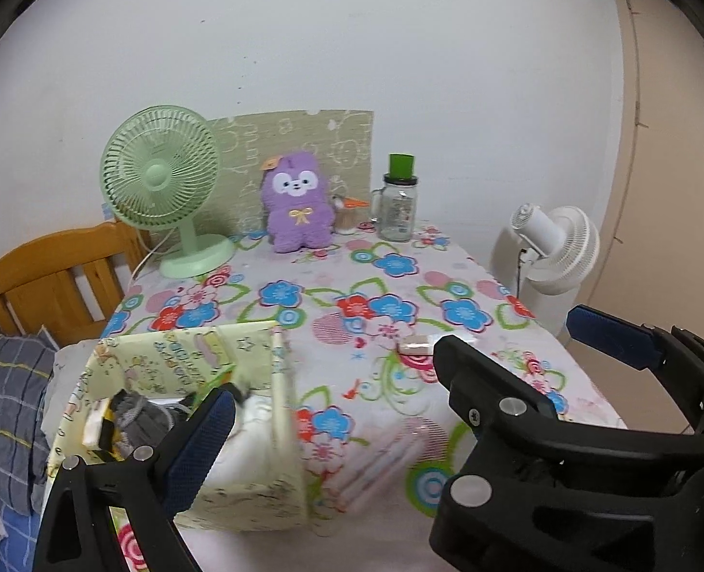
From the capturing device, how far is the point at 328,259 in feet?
1.852

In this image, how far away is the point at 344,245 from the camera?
2.042ft

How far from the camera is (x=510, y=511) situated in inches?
1.35

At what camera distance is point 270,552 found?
15.4cm

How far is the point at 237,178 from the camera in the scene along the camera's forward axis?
0.618 m

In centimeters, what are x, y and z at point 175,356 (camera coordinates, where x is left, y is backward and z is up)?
(16.7, -23.9, -6.4)

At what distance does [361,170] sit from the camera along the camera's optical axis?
0.684 metres

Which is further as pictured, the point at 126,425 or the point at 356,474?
the point at 356,474

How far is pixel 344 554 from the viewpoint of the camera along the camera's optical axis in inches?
6.19

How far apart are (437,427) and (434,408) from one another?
23mm

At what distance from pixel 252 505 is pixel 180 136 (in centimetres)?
47.9

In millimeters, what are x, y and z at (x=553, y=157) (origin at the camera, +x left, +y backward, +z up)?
(-684, -770, 452)

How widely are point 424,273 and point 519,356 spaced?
233 mm

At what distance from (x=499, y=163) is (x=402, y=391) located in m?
0.758

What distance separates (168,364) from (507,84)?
38.47 inches

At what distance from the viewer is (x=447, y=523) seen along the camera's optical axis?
38mm

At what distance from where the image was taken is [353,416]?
0.278m

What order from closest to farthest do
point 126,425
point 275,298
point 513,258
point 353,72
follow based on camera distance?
point 126,425 → point 275,298 → point 353,72 → point 513,258

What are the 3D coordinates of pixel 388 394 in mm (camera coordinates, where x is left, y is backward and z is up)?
(-39, -303, -116)

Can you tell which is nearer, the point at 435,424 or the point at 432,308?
the point at 435,424

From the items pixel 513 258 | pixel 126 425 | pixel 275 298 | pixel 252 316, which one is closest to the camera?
pixel 126 425

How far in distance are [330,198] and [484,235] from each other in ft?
1.647

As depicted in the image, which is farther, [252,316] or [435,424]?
[252,316]
